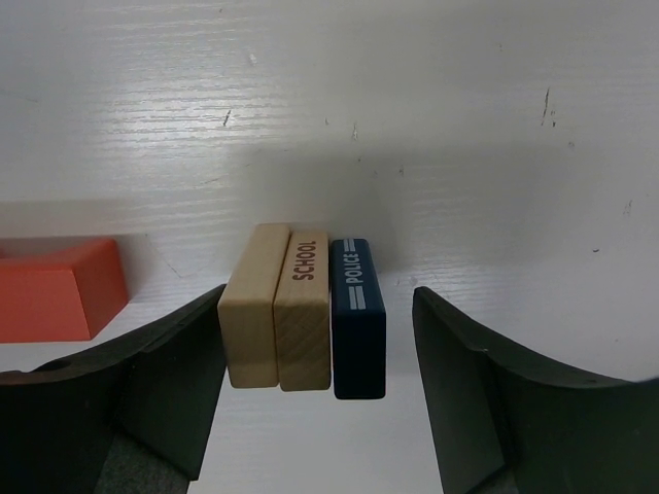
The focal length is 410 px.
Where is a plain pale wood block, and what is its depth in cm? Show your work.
Position in the image: (248, 297)
Edge pixels: (218, 302), (272, 307)
Span in the image = sqrt((272 - 218)**2 + (307 - 302)**2) = 54 px
True span ~ 1.4 cm
Distance = focal length * true span / span in the image = 410 * 1.4 / 54 = 10.6 cm
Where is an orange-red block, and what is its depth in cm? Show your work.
Position in the image: (63, 295)
Edge pixels: (61, 251), (65, 339)
Span in the image = sqrt((65 - 61)**2 + (339 - 251)**2) = 88 px
True span ~ 3.2 cm
Distance = focal length * true span / span in the image = 410 * 3.2 / 88 = 14.9 cm
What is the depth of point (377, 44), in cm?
13.8
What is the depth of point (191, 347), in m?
0.104
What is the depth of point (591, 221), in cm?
16.2
